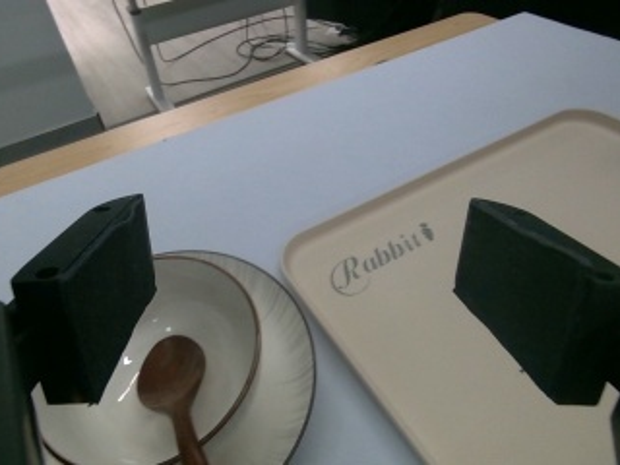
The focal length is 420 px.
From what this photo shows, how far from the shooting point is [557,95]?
1.642 ft

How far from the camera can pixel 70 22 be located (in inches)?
109.38

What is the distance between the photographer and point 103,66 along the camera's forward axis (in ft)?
7.340

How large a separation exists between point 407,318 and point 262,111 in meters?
0.315

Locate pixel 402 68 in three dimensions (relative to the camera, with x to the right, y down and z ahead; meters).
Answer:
(0.120, -0.215, 0.563)

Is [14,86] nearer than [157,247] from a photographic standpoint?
No

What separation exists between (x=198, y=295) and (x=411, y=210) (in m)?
0.207

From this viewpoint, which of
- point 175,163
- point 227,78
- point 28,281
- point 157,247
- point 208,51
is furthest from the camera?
point 208,51

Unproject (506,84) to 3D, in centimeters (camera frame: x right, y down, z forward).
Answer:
(23.5, -17.9, 52.4)

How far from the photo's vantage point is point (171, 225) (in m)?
0.368

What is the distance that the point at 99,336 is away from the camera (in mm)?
78

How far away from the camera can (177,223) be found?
1.216ft

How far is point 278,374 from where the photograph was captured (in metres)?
0.257

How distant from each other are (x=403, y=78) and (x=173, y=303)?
16.94 inches

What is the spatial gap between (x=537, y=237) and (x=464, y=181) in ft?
1.076

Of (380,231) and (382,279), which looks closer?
(382,279)

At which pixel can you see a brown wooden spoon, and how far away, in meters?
(171, 378), 0.227 meters

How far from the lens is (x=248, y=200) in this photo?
15.30 inches
